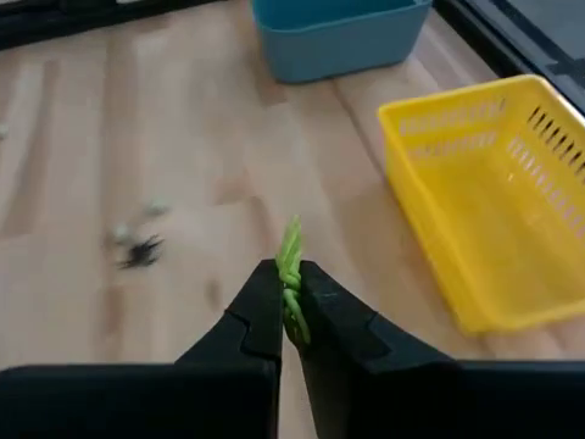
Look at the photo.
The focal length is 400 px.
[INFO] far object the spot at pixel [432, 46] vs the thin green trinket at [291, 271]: The spot at pixel [432, 46]
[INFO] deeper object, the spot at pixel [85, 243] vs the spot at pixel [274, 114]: The spot at pixel [274, 114]
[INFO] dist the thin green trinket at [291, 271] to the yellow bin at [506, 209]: 23.1 centimetres
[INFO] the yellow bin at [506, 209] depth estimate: 28.0 centimetres
